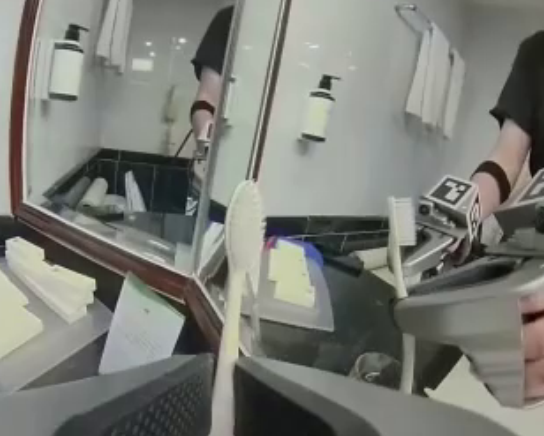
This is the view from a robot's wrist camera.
1. What's the depth of point 36,20 in this frame? Give it in cm. Reply in plain English.
The depth at point 36,20 is 26.6 cm.
2. Could you check which is nearer to the camera, point 292,122 or point 320,157? Reply in plain English.
From the camera's viewpoint, the closer of point 292,122 and point 320,157 is point 292,122.
3. Check the photo: how much farther is point 124,113 than point 163,262? Give it in cm. Reply in plain English.
Relative to point 163,262, point 124,113 is further back by 101.0 cm.
4. What's the depth of point 435,37 in this frame? Give it in cm. Reply in plain English.
From the look of it, point 435,37 is 83.8 cm from the camera.
5. Would you say point 281,235 lies more than 110 cm from where the camera is? (yes/no)
No
6. How much is the distance from point 163,262 to point 320,157? Give it in cm. Reply in plain English.
distance from point 163,262 to point 320,157 is roughly 58.8 cm
